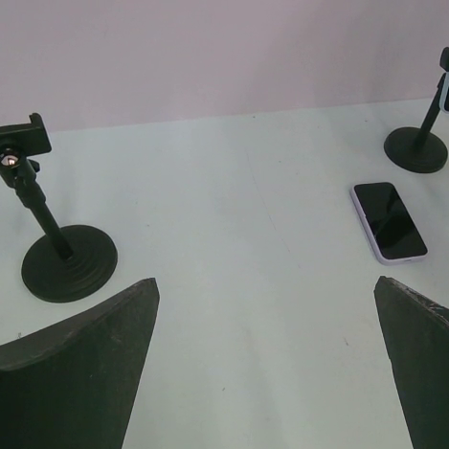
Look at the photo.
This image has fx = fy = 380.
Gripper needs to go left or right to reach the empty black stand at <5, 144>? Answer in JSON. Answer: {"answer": "left"}
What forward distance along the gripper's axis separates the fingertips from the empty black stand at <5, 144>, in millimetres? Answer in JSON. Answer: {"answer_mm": 208}
